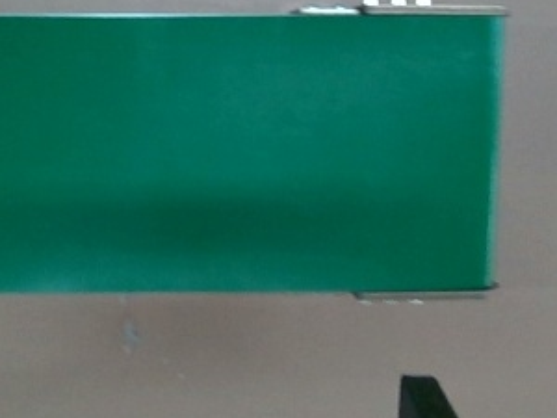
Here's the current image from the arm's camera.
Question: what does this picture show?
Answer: a wide, smooth green strip with metal edges, possibly a conveyor belt, over a plain grayish-brown surface.

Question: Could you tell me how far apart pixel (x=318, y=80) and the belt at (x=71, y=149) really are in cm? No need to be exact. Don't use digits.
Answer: thirteen centimetres

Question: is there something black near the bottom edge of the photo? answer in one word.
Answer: yes

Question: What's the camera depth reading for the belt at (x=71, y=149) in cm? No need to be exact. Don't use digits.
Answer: thirty-seven centimetres

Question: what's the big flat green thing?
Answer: it looks like a conveyor belt.

